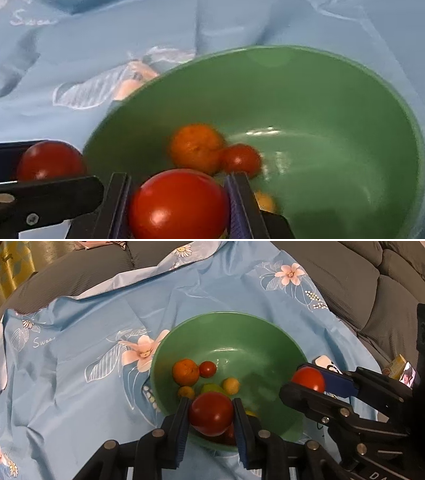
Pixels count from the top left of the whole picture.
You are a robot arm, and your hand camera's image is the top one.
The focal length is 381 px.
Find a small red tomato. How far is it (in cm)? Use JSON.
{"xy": [241, 159], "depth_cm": 27.2}
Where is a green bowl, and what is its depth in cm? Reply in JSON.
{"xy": [311, 54], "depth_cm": 25.8}
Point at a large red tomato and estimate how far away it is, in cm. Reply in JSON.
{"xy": [51, 160], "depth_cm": 15.1}
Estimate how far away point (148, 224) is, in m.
0.098
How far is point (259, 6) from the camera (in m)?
0.476
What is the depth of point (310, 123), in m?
0.276
